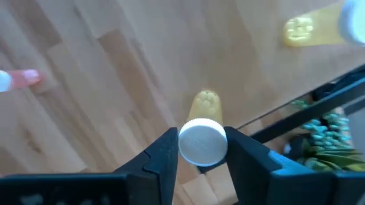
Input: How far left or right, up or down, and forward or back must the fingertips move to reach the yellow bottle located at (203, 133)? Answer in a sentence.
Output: For the jaws to reach the yellow bottle located at (203, 133), they need to travel 2 mm left, 9 mm up and 14 mm back.
